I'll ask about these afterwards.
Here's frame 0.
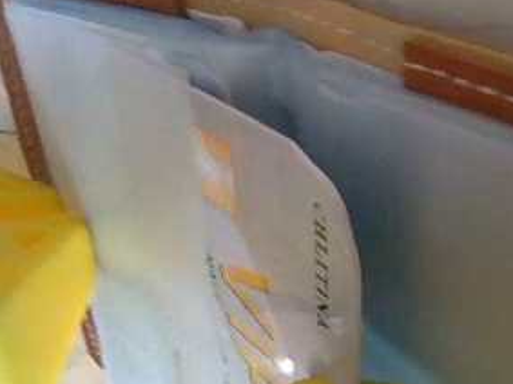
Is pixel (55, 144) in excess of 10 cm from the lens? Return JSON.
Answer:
{"estimate": true}
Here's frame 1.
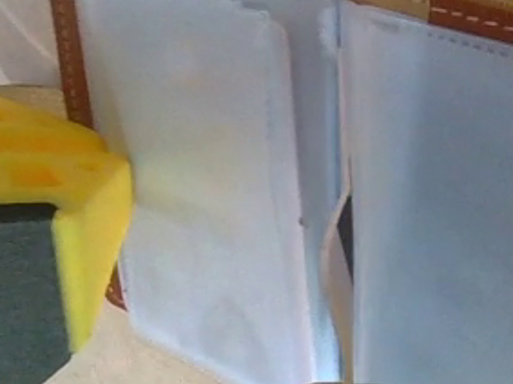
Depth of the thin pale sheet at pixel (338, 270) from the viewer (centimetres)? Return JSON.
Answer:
{"estimate_cm": 12.7}
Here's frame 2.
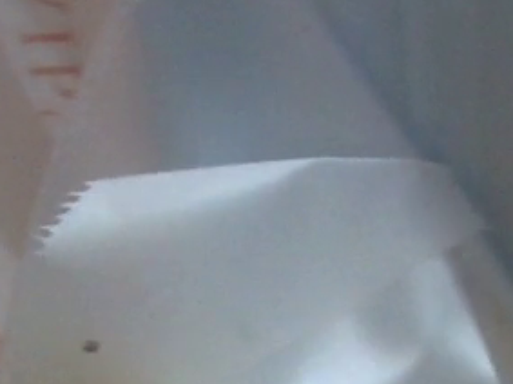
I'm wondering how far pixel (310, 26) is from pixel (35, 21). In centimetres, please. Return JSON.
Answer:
{"estimate_cm": 3.3}
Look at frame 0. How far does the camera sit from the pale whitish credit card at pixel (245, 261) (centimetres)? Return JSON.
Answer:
{"estimate_cm": 10.1}
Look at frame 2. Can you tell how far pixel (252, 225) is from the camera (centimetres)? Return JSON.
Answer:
{"estimate_cm": 7.9}
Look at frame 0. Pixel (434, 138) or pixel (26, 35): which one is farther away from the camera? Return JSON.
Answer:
{"estimate": "pixel (26, 35)"}
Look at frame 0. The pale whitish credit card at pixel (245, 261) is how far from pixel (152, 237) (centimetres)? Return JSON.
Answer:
{"estimate_cm": 2.6}
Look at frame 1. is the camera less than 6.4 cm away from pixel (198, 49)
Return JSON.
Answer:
{"estimate": false}
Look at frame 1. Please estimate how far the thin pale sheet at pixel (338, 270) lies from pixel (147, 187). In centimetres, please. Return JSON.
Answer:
{"estimate_cm": 5.5}
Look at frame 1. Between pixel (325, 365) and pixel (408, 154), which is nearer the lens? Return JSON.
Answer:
{"estimate": "pixel (408, 154)"}
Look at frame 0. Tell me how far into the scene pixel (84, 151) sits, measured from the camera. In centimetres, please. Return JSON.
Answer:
{"estimate_cm": 12.9}
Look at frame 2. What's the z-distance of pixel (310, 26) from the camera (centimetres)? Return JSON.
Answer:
{"estimate_cm": 8.1}
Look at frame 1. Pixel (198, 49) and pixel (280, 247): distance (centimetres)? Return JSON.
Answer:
{"estimate_cm": 4.1}
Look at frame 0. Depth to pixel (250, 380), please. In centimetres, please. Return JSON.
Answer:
{"estimate_cm": 11.6}
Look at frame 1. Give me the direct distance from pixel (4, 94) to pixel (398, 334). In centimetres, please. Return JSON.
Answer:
{"estimate_cm": 12.1}
